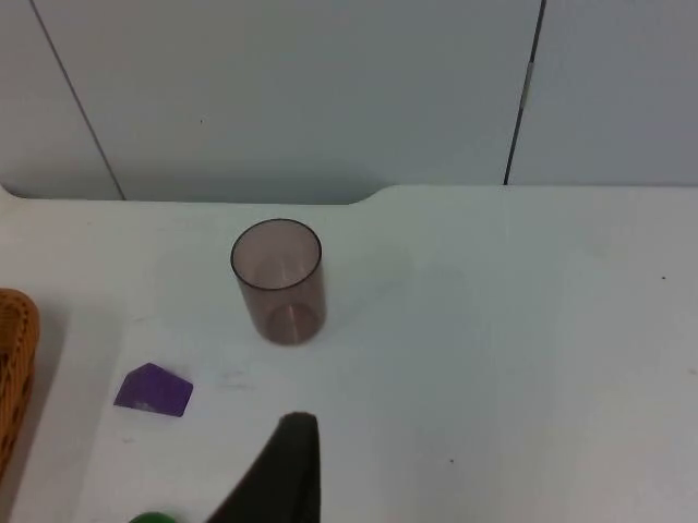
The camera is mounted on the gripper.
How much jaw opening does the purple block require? about 3.6 cm
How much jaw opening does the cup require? about 6.4 cm
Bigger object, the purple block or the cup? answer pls the cup
